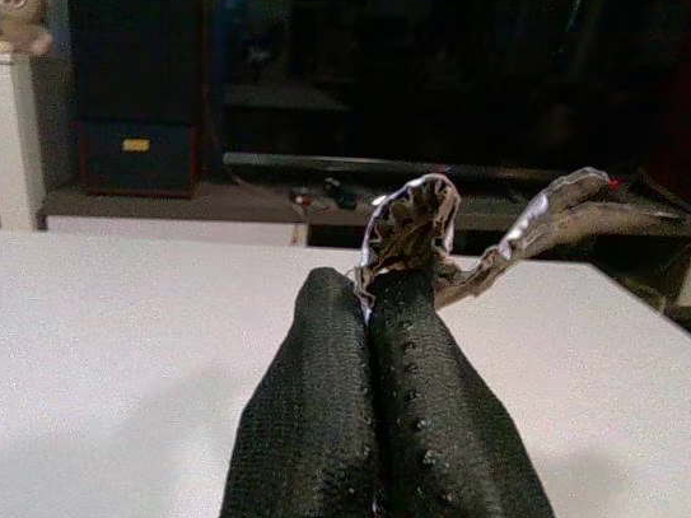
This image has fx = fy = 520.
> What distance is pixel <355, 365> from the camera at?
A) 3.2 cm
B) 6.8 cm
B
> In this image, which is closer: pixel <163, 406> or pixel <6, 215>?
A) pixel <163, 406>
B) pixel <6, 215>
A
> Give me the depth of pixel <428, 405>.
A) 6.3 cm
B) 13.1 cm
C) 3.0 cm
A
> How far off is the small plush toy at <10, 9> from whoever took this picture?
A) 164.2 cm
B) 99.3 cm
B
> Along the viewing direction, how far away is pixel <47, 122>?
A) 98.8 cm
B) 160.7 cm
A
